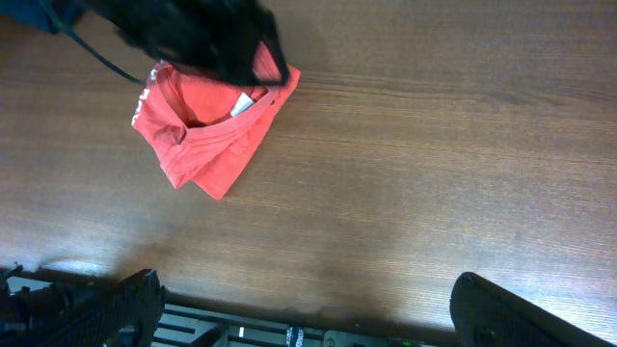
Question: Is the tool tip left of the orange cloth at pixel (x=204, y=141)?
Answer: No

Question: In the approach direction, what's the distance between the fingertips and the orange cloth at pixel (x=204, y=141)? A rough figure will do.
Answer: 13 in

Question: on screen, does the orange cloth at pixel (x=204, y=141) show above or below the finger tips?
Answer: Above

